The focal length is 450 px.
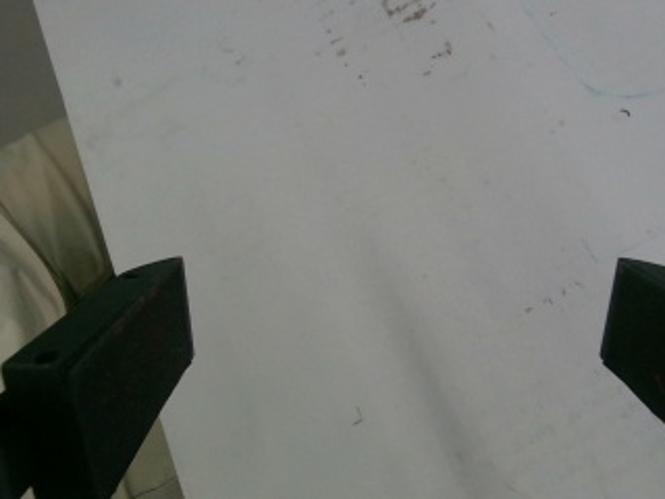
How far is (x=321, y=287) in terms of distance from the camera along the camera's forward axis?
0.25 meters

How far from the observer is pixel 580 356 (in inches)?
8.70

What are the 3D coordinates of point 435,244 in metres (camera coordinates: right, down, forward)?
(0.057, -0.003, 0.248)

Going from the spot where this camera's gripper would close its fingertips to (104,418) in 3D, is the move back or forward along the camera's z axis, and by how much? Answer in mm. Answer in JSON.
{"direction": "back", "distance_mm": 47}

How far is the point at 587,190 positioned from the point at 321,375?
0.18m

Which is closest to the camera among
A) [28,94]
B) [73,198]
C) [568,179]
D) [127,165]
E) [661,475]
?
[661,475]

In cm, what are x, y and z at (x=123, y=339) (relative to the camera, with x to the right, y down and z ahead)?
(-3.2, 1.4, 7.0)

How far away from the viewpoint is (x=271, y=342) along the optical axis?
250 mm

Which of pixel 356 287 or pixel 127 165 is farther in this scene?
pixel 127 165

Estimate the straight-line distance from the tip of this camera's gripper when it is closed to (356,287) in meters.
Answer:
0.14

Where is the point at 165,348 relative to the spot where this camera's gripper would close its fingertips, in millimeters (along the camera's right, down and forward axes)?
(-44, 11, -30)

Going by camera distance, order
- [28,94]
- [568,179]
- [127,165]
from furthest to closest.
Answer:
[28,94] → [127,165] → [568,179]

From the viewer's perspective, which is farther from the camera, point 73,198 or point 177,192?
point 73,198

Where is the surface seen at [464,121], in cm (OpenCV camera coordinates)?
(7.8, -7.5, 26.3)

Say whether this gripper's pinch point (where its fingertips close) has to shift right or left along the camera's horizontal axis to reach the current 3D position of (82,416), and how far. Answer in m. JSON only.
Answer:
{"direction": "left", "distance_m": 0.047}

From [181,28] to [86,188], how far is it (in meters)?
0.22

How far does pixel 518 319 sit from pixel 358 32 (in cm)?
20.2

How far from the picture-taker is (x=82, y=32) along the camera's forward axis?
1.067ft

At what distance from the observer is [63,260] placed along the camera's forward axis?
17.82 inches

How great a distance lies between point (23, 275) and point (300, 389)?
294mm

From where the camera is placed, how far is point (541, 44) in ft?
0.88

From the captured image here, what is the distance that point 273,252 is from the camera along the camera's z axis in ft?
0.86

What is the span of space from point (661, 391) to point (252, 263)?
21.2 centimetres

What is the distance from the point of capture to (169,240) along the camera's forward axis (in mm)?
274

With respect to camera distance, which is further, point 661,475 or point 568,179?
point 568,179

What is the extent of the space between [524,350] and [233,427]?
15.7 cm

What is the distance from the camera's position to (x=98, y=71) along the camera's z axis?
31.5 cm
